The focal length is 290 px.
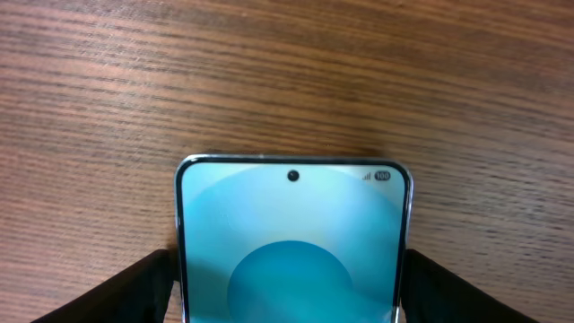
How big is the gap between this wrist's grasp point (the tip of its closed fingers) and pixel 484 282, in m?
0.072

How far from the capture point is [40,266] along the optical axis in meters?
0.097

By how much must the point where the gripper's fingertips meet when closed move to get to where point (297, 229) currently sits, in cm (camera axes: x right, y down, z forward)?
(0.4, -1.4, -0.9)

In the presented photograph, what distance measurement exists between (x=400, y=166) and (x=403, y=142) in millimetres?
13

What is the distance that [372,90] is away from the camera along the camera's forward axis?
0.292 ft

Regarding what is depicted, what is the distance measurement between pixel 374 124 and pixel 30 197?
113 millimetres

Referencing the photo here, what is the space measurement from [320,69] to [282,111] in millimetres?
17

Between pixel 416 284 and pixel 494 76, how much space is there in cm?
6.8

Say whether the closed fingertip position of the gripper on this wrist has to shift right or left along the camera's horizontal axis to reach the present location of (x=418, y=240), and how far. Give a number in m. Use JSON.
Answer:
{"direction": "right", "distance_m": 0.046}

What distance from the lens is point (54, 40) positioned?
84mm

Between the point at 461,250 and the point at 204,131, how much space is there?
0.096 meters

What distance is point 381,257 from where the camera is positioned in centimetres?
8.9

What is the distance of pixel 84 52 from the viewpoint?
0.085m

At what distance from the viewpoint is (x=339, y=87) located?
89 mm

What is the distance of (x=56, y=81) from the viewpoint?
86mm

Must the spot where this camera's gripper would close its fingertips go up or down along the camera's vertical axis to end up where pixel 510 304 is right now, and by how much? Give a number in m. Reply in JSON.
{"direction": "down", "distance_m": 0.018}

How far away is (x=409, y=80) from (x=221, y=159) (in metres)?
0.062

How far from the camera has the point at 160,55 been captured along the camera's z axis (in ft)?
0.281

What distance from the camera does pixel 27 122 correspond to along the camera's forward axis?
0.290 feet

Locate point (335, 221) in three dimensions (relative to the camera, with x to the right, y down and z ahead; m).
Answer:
(0.014, 0.017, 0.085)

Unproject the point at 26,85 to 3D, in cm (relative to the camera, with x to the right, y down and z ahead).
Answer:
(-7.8, -2.3, 8.6)

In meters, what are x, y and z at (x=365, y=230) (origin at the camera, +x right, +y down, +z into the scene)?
(0.023, 0.020, 0.086)
